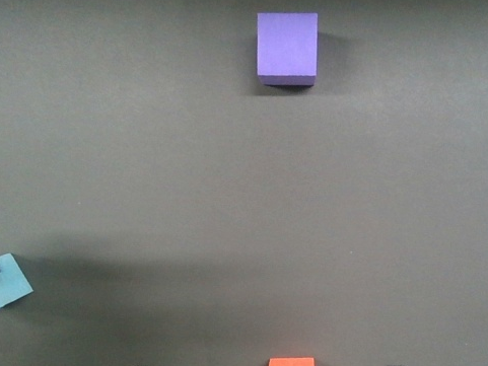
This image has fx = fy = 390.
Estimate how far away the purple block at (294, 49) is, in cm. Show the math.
True size ~ 6.1 cm
Edges: (258, 49), (317, 49)
Size in pixels = 317 - 258 = 59 px
Distance = focal length * true size / size in pixels = 390 * 6.1 / 59 = 40.3 cm
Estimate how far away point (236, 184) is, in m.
0.49
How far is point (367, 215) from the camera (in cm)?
49.0
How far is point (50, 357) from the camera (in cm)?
55.0
